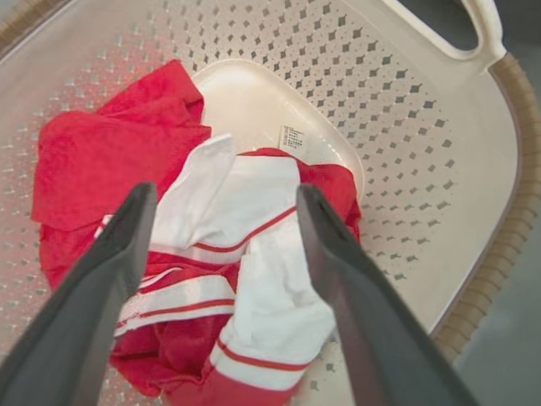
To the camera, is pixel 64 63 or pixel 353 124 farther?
pixel 353 124

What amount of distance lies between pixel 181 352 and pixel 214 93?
220 mm

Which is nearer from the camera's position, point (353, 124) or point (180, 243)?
point (180, 243)

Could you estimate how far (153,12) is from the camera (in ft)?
0.756

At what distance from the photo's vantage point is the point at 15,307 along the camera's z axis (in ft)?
0.682

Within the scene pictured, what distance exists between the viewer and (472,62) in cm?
19.7

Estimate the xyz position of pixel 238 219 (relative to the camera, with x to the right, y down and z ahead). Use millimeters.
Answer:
(-20, 10, 215)

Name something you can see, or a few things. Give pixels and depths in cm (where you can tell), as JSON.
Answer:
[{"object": "clothing", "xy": [259, 194]}, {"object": "paper label", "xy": [292, 140], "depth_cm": 31.7}]

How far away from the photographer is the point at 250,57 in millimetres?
294

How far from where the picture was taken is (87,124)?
0.203 metres

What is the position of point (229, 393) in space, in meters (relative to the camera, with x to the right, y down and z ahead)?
(-0.024, 0.111, 0.201)

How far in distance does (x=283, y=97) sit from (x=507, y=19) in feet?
0.586

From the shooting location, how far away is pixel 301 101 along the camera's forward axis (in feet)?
1.009

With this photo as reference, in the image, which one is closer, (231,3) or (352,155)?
(231,3)

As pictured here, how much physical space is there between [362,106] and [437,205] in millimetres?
92

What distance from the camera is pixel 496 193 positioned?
0.191 metres

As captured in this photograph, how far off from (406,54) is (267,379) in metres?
0.208

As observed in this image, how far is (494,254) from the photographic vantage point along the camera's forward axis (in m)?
0.172
